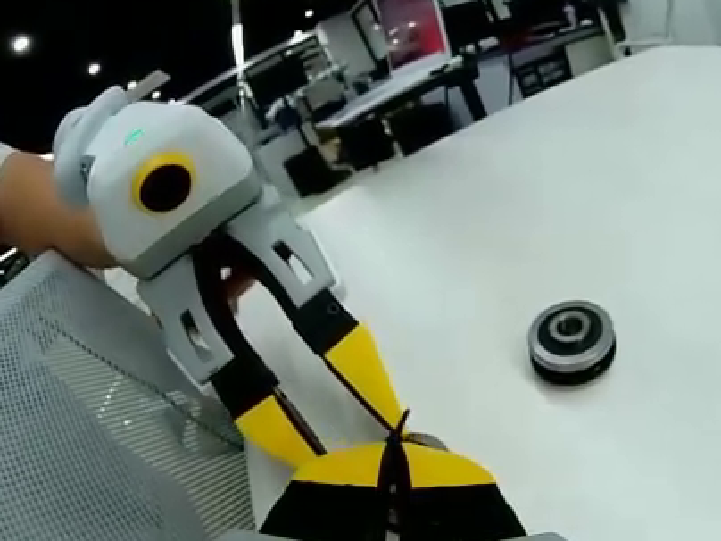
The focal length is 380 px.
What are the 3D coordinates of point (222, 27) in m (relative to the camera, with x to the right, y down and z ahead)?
(-1.639, -2.718, 3.444)

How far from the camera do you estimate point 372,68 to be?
4.774 metres

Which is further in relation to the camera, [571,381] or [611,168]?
[611,168]

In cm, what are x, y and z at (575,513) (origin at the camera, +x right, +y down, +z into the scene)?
(7.5, 9.0, 10.0)

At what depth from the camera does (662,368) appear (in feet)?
0.406

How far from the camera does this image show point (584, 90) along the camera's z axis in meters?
0.531

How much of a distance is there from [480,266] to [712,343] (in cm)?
16.5

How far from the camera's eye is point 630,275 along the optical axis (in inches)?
6.95

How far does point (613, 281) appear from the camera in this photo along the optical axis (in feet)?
0.594

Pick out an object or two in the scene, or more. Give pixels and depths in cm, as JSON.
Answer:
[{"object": "loose wheel", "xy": [573, 340], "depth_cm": 14.2}]

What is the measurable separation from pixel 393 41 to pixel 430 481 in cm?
88.9

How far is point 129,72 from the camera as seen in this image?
317.2cm

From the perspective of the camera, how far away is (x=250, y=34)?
12.971 ft

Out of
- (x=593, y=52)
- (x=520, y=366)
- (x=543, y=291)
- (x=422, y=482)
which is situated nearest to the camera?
(x=422, y=482)

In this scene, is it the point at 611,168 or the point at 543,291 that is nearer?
the point at 543,291

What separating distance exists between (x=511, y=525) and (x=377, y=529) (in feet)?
0.087

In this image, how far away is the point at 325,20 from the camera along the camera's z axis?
4405 millimetres

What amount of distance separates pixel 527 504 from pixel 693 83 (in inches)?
25.31
